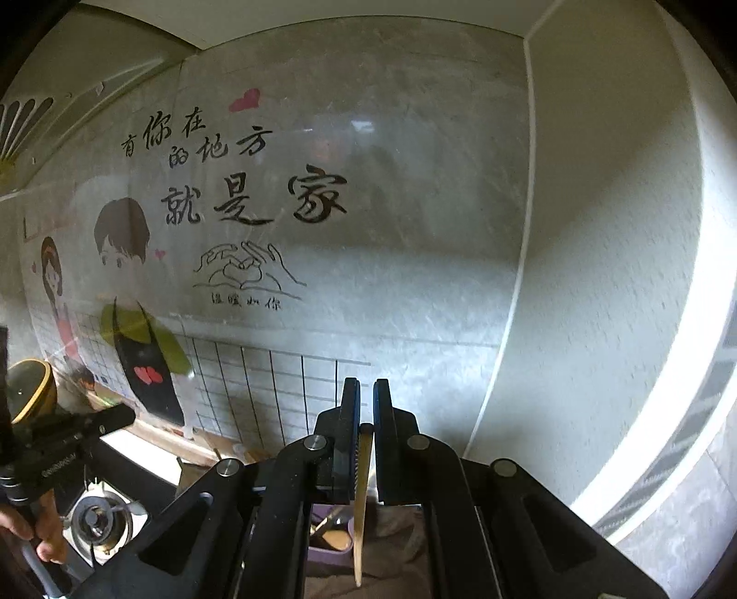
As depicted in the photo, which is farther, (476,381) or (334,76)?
(476,381)

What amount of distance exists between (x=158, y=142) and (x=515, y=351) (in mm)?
486

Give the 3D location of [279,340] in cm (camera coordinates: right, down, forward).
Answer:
(-10.1, 3.2, 31.6)

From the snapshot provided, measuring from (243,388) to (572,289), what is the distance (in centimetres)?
38.9

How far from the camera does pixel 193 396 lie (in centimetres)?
38.0

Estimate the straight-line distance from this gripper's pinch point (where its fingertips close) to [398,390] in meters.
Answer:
0.206

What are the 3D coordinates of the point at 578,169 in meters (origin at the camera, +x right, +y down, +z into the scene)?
(0.154, -0.104, 0.142)

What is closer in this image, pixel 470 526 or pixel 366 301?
pixel 470 526

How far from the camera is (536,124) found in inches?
7.50

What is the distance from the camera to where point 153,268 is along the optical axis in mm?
301

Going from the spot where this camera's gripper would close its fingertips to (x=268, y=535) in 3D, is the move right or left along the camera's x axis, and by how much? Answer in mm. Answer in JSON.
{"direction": "left", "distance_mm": 21}

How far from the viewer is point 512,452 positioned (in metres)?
0.221

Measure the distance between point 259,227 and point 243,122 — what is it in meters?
0.120

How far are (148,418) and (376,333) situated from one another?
0.535m

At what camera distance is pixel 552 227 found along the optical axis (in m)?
0.192

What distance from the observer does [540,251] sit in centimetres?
21.5

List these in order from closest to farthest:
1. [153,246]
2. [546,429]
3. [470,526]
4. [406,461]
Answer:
[470,526], [406,461], [546,429], [153,246]

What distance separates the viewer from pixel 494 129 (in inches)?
8.13

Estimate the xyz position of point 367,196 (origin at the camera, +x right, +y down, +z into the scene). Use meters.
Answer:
(0.001, -0.108, 0.247)

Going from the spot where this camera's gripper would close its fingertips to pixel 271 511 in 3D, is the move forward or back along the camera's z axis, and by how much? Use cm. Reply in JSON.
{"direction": "back", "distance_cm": 8.1}

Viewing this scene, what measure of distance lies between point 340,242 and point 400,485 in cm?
23.4

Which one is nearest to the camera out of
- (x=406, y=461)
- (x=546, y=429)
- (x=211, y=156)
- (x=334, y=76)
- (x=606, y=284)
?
(x=406, y=461)

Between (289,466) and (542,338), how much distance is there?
21.9 cm

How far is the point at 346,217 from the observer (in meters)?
0.256

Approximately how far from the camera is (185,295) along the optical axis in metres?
0.310

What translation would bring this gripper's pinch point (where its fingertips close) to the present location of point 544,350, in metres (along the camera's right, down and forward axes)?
(0.146, -0.005, 0.071)

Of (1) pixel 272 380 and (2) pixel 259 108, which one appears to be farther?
(1) pixel 272 380
